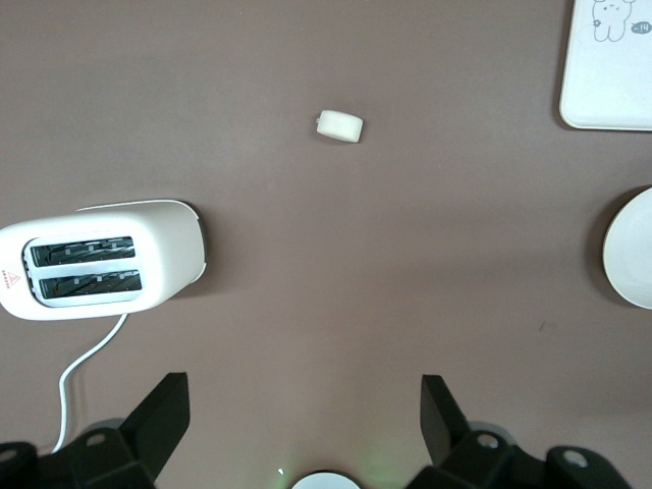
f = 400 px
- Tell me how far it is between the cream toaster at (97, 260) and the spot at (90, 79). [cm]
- 28.6 centimeters
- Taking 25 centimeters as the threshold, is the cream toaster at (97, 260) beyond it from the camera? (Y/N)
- Y
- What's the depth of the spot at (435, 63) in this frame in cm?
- 57.5 centimeters
